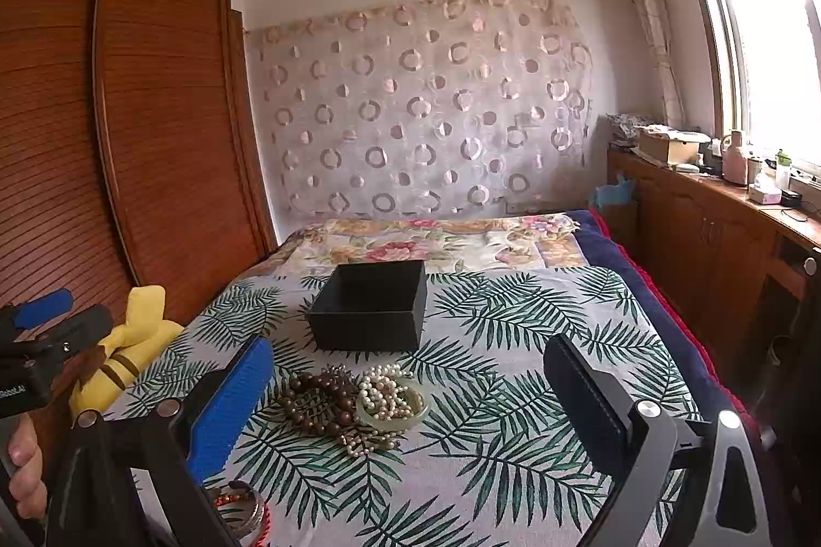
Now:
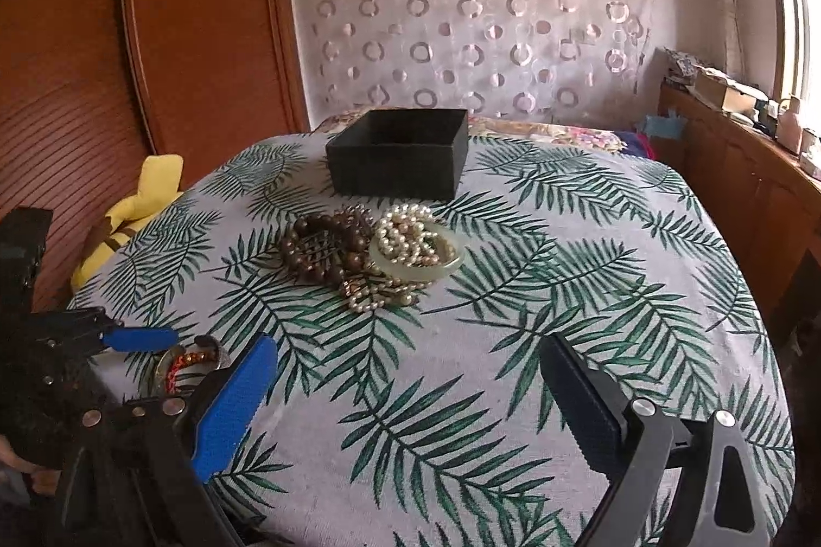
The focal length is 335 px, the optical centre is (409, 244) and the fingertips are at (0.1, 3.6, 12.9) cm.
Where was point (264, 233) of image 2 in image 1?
[264, 388]
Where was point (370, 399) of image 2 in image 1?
[375, 518]
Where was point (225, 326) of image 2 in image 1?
[250, 471]
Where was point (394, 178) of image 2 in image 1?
[366, 336]
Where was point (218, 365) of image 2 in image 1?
[254, 503]
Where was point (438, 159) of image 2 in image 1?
[401, 320]
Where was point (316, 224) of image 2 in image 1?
[308, 383]
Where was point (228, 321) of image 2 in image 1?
[252, 467]
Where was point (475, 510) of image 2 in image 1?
out of view
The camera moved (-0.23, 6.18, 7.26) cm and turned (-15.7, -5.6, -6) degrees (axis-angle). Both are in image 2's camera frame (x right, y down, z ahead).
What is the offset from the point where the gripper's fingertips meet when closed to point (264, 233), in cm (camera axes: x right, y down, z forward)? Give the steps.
Match in image 1: (264, 388)
Lens distortion: too large to triangulate
Depth ≈ 30.5 cm
Right of the camera ≈ -14.1 cm
Down from the camera ≈ -1.1 cm
Offset = (right, down, depth) - fingertips = (-14.1, -1.1, 30.5) - (0.1, 3.6, 12.9) = (-14.2, -4.7, 17.6) cm
Between the fingers? no
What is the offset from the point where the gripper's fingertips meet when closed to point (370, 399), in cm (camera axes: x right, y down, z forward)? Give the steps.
Match in image 1: (375, 518)
Lens distortion: too large to triangulate
Depth ≈ 16.7 cm
Right of the camera ≈ -2.1 cm
Down from the camera ≈ 8.4 cm
Offset = (right, down, depth) - fingertips = (-2.1, 8.4, 16.7) - (0.1, 3.6, 12.9) = (-2.2, 4.8, 3.8) cm
Between the fingers? no
